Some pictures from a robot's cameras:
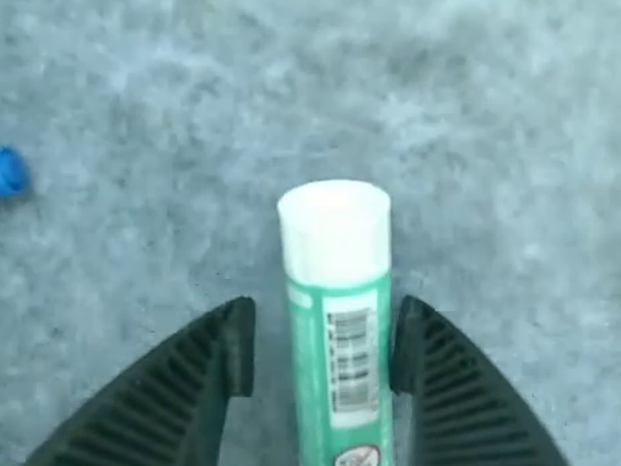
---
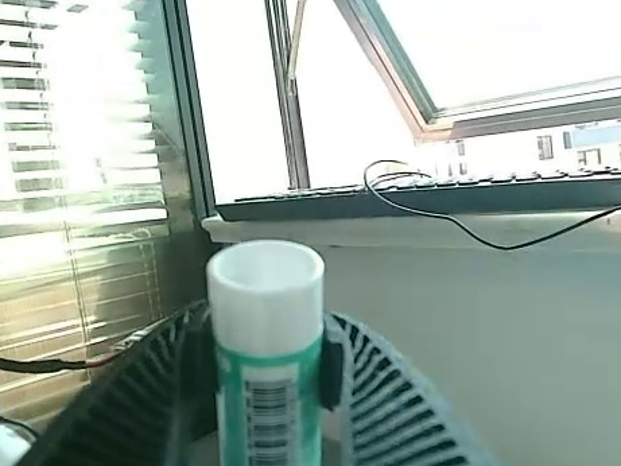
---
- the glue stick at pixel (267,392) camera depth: 11.2 centimeters
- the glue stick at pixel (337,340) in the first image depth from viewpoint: 10.6 centimeters
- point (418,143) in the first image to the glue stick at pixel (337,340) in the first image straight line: 3.9 centimeters
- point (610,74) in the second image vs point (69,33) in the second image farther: Point (610,74) in the second image
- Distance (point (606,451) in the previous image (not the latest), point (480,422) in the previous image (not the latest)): 7.0 centimeters
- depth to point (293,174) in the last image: 95.4 centimeters
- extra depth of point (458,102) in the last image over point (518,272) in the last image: 59.0 centimeters
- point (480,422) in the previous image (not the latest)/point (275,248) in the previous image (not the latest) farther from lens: Point (275,248) in the previous image (not the latest)
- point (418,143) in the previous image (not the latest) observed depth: 11.4 centimeters
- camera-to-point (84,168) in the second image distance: 75.4 centimeters
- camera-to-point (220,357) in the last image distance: 11.4 centimeters
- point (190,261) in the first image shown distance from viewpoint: 12.4 centimeters
